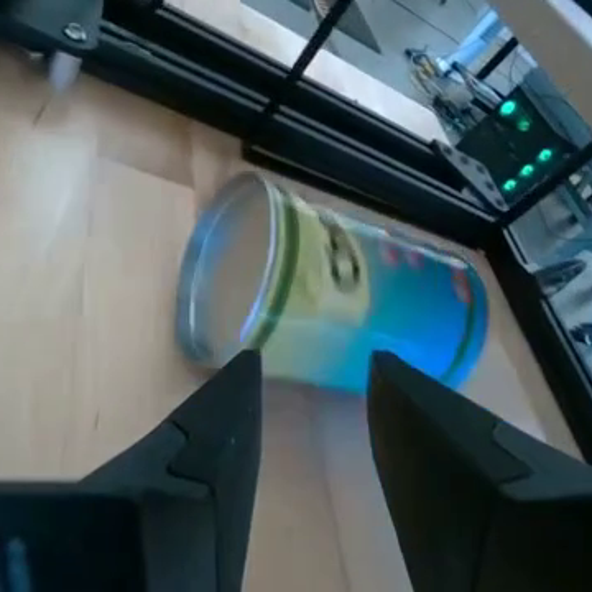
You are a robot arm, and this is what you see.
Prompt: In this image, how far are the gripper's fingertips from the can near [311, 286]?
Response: 5.6 cm

